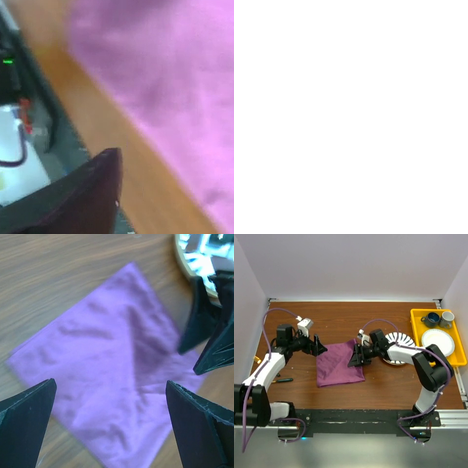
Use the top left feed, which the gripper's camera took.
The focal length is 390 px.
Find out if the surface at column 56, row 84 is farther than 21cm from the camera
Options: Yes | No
Yes
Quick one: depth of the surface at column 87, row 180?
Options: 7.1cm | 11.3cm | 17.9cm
11.3cm
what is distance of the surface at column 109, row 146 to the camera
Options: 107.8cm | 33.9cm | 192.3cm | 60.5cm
33.9cm
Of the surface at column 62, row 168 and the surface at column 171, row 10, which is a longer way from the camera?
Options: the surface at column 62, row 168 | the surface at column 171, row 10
the surface at column 62, row 168
